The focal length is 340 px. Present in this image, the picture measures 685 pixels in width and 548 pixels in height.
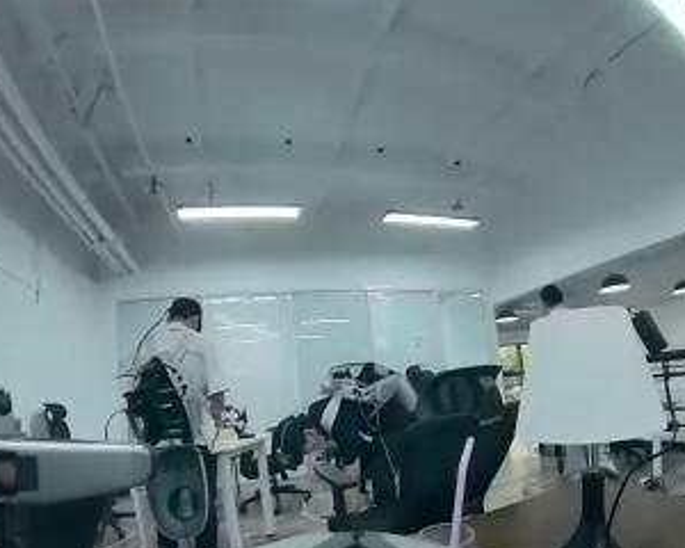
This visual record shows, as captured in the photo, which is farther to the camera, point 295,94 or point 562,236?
point 562,236

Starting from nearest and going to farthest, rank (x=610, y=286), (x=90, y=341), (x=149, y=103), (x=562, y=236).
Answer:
(x=149, y=103)
(x=90, y=341)
(x=562, y=236)
(x=610, y=286)

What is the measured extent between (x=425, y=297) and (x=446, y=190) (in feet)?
5.188

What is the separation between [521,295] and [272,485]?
4.224 meters

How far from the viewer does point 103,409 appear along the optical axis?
3437 millimetres

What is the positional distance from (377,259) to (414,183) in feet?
3.886

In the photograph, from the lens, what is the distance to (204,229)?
4.669 meters

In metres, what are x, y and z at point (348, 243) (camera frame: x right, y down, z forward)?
(0.081, -0.450, 5.118)

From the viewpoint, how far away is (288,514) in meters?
2.412

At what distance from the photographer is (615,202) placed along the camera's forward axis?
3.333 metres

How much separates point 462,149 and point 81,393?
5.221 metres

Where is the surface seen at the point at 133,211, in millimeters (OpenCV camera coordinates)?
(-2510, -859, 4010)

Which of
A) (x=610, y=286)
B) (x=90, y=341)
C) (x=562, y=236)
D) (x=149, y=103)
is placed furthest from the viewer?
(x=610, y=286)

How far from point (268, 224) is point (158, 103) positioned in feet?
6.963

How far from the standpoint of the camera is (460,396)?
36.03 inches

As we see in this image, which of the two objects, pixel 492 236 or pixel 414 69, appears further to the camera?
pixel 492 236

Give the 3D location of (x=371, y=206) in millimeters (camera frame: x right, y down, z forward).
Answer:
(423, -1026, 5354)

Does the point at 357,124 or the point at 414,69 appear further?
the point at 357,124

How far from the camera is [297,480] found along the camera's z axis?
3445mm

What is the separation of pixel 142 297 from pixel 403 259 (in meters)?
3.657

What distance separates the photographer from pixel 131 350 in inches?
154.65

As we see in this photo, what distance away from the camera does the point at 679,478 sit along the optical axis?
1.641 meters

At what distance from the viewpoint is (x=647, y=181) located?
2958mm
